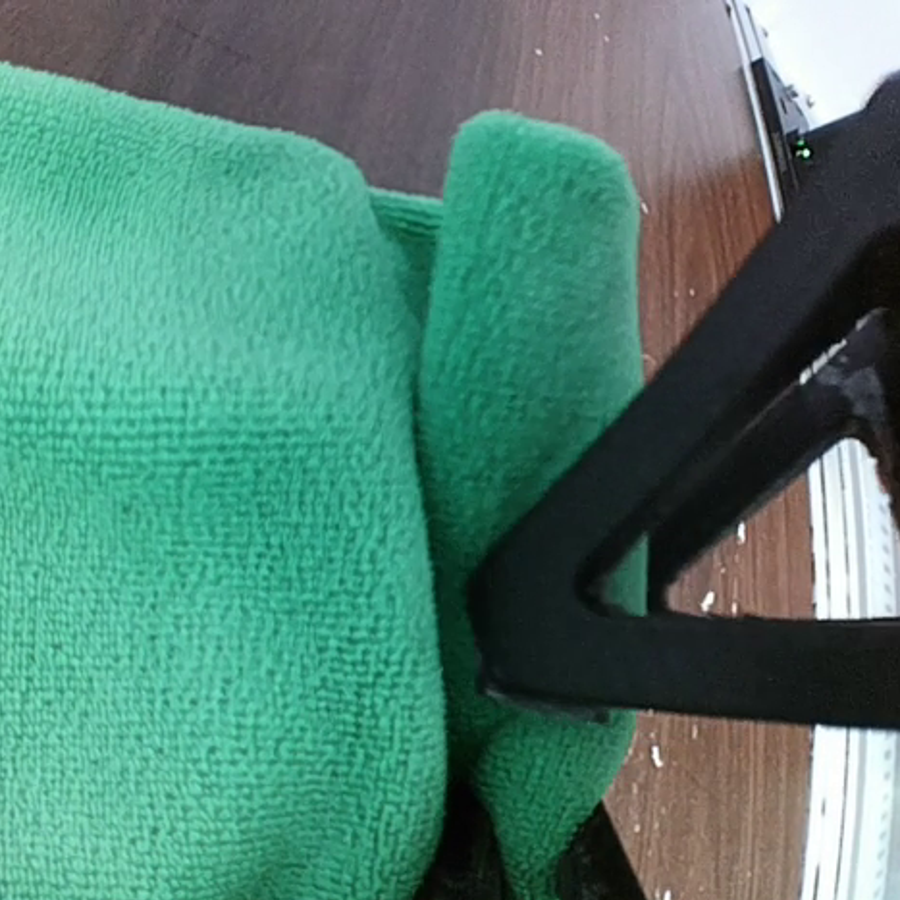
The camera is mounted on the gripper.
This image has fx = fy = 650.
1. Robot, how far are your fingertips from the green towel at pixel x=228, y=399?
About 3.0in
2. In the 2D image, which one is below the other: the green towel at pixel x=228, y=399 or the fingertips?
The fingertips
